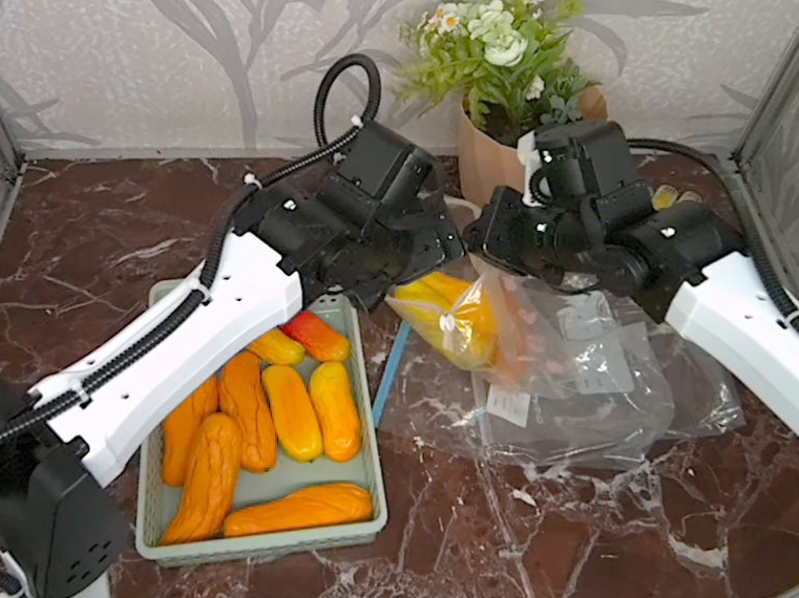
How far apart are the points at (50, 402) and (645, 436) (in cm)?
67.4
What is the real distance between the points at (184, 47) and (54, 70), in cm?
20.1
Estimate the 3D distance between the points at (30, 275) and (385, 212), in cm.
68.0
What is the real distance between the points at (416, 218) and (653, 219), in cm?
20.8
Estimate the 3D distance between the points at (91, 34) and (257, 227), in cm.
67.9
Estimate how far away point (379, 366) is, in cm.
98.9
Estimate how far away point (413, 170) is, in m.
0.60
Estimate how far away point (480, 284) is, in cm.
74.6
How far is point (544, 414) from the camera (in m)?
0.95
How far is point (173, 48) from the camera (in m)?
1.12
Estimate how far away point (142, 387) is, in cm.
47.3
